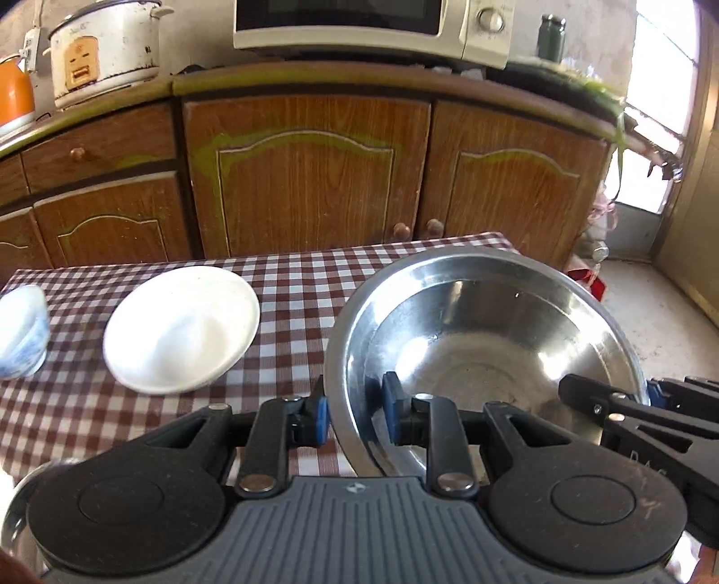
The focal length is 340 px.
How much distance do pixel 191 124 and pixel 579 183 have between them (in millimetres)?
686

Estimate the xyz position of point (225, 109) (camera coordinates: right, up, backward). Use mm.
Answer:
(-191, 283, -395)

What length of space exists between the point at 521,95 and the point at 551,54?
1.131 ft

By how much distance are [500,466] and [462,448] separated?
0.041ft

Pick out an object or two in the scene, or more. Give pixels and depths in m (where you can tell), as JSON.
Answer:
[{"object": "microwave", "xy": [369, 22], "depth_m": 0.384}, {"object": "small blue-and-white bowl", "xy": [19, 332]}, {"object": "white plate", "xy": [181, 327], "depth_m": 0.310}, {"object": "rice cooker", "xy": [104, 45]}, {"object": "large steel bowl", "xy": [485, 341], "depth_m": 0.191}]

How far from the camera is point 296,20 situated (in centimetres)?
37.2

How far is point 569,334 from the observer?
6.72 inches

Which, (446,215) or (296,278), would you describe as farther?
(446,215)

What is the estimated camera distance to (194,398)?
0.883 ft

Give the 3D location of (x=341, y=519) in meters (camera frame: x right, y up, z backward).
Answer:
(-0.003, -0.037, -0.050)

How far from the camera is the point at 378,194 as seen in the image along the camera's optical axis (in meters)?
0.51

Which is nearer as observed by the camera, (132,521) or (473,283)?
(132,521)

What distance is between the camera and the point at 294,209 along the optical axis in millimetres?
514

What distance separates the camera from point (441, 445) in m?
0.07

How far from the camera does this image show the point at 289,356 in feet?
1.03

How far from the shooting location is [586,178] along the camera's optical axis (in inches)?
19.92

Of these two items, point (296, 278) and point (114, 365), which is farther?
point (296, 278)

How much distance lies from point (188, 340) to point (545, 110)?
60.5 centimetres
